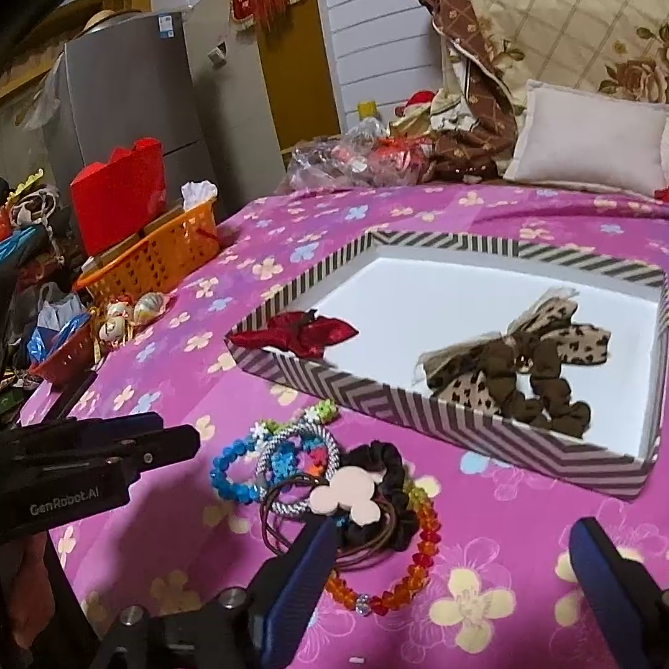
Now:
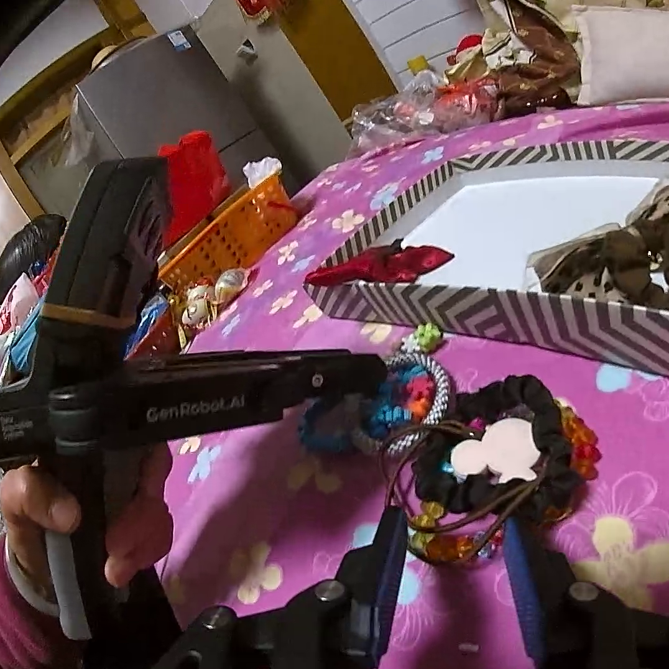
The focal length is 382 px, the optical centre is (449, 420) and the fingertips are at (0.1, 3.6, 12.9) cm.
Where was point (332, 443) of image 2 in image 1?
[241, 492]
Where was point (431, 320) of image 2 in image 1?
[332, 395]
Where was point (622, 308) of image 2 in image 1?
[484, 416]
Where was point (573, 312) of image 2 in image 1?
[447, 413]
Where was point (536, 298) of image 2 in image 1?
[420, 398]
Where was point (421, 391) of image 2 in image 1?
[321, 460]
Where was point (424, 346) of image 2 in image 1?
[322, 418]
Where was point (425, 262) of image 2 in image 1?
[332, 335]
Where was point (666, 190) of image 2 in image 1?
[550, 302]
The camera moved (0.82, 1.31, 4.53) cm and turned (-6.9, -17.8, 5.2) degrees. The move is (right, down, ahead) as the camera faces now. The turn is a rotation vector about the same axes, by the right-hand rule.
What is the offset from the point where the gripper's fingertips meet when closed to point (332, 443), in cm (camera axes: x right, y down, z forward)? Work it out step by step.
Match in image 1: (241, 492)
Lens distortion: too large to triangulate
Estimated depth ≈ 19.1 cm
Right of the camera ≈ -6.1 cm
Down from the camera ≈ 1.2 cm
Offset = (right, down, depth) − fingertips = (-6.1, 1.2, 19.1) − (0.1, 3.6, 12.9) = (-6.2, -2.4, 6.2) cm
Between the fingers? no
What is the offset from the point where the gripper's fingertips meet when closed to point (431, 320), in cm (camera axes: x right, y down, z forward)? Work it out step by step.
Match in image 1: (332, 395)
Lens distortion: too large to triangulate
Estimated depth ≈ 20.9 cm
Right of the camera = (x − centre x) × depth / focal length = (431 − 449) × 20.9 / 382 = -1.0 cm
Down from the camera = (y − centre y) × depth / focal length = (320 − 420) × 20.9 / 382 = -5.5 cm
Offset = (right, down, depth) − fingertips = (-1.0, -5.5, 20.9) − (0.1, 3.6, 12.9) = (-1.1, -9.1, 8.0) cm
Between the fingers? no
